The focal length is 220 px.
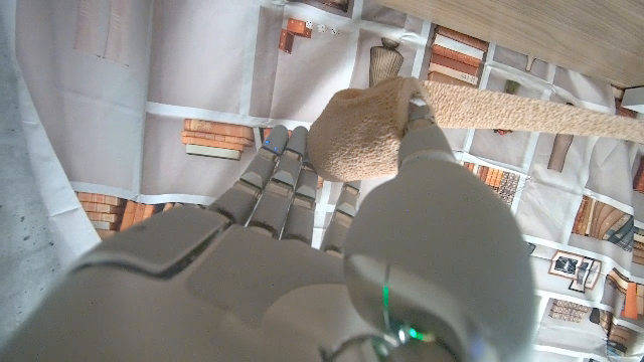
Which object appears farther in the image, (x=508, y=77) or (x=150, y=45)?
(x=508, y=77)

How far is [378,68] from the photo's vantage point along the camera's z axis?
0.464m

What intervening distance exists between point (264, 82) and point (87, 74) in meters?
0.282

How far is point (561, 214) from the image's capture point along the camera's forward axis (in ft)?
2.056

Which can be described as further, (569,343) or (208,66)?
(569,343)

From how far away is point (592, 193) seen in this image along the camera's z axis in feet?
2.079

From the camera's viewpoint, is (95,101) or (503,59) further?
(503,59)

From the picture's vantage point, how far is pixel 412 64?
0.477 metres

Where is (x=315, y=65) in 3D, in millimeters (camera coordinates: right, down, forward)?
(-21, -223, 440)

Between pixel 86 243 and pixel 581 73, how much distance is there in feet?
3.778

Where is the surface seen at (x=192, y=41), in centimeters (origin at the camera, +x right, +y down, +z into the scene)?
(-23.1, -23.5, 38.7)

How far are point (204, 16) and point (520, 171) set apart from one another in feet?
2.527

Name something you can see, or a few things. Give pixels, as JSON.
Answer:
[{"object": "roll", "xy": [363, 131]}]

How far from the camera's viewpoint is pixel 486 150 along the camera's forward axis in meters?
0.547

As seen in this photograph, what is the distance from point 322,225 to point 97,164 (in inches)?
16.77

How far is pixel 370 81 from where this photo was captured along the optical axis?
469 millimetres

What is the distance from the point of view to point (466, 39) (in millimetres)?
485

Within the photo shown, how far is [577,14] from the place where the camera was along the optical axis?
0.377m
